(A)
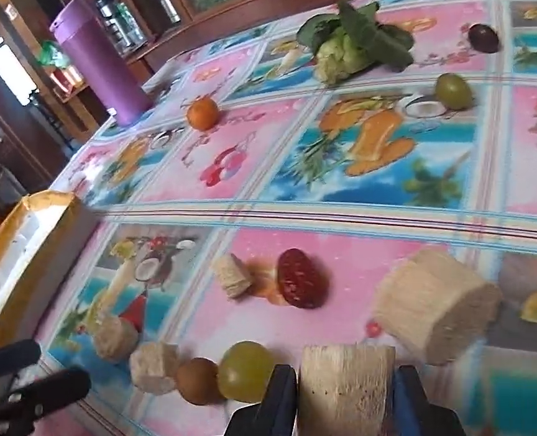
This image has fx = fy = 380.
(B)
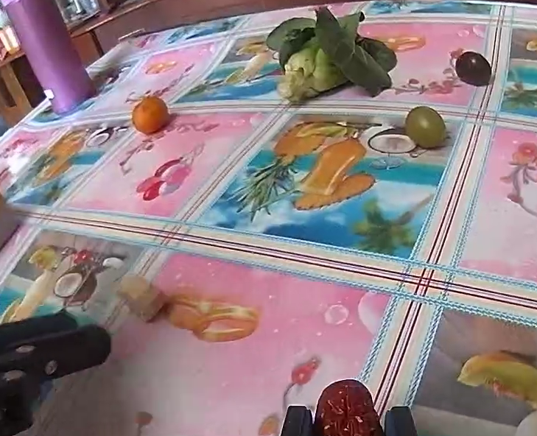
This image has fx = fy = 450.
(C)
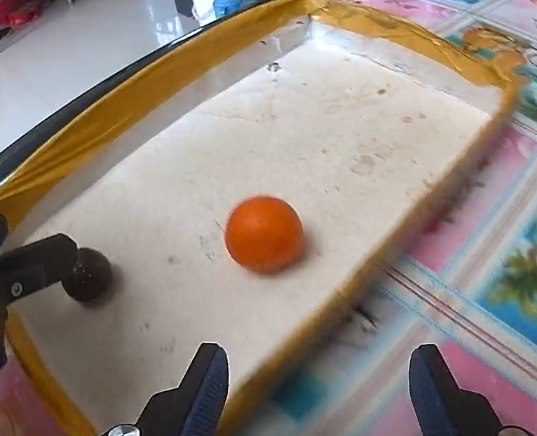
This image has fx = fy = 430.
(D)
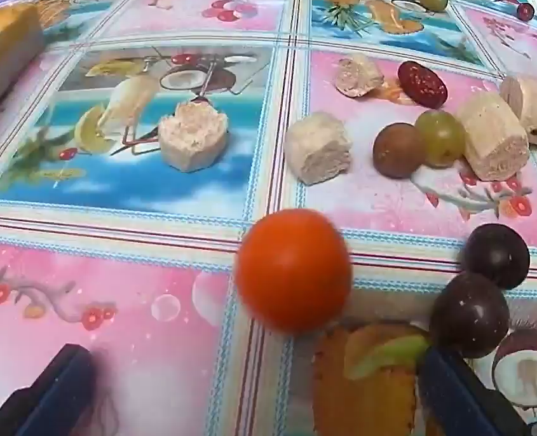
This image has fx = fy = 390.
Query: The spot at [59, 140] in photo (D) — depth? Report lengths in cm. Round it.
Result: 17 cm
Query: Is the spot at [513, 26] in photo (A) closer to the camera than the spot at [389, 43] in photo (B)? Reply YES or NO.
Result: YES
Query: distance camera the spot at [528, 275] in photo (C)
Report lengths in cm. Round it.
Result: 18 cm
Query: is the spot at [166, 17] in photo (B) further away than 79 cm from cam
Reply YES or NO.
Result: YES
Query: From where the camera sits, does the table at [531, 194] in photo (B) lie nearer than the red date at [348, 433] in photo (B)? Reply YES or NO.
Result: NO
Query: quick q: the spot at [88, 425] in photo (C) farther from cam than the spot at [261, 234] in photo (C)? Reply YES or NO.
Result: NO
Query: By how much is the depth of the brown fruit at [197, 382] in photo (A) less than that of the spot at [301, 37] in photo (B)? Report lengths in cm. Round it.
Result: 18 cm
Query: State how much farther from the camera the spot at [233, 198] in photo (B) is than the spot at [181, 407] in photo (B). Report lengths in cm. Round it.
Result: 10 cm
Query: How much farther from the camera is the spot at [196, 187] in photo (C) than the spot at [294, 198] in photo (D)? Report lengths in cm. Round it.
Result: 10 cm
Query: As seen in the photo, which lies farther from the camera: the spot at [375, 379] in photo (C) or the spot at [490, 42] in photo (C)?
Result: The spot at [490, 42] in photo (C)
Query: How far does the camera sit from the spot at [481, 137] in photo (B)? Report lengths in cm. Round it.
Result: 25 cm
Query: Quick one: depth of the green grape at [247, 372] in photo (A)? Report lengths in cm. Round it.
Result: 14 cm
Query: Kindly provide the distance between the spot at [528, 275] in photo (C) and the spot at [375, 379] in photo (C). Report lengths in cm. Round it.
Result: 9 cm
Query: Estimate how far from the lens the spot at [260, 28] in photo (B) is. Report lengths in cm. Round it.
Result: 48 cm
